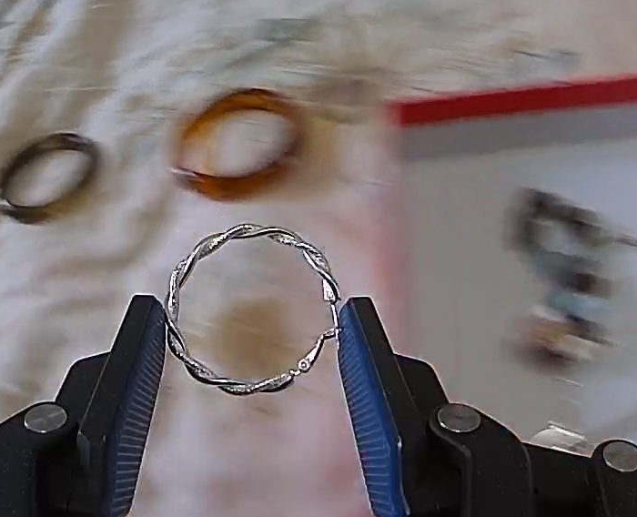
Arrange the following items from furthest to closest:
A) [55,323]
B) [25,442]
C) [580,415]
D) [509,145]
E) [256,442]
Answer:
1. [55,323]
2. [509,145]
3. [256,442]
4. [580,415]
5. [25,442]

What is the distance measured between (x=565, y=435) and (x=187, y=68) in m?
0.32

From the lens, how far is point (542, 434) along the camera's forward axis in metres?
0.19

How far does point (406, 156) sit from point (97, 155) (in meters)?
0.20

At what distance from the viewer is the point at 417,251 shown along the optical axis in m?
0.24

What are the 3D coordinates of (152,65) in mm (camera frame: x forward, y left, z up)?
(381, 121, 140)

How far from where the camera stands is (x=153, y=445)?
0.23 metres

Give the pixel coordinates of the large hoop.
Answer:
[249,309]

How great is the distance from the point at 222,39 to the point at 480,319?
271 millimetres

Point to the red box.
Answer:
[585, 97]

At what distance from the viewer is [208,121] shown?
1.026 ft

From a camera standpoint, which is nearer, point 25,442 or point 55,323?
point 25,442

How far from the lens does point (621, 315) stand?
20.6 centimetres

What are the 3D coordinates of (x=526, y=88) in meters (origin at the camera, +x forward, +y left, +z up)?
(0.226, -0.093, 0.070)

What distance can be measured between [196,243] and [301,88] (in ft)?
0.37

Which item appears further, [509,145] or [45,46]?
[45,46]

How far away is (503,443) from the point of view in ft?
0.26

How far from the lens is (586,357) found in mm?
201

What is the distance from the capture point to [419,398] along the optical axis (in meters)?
0.09
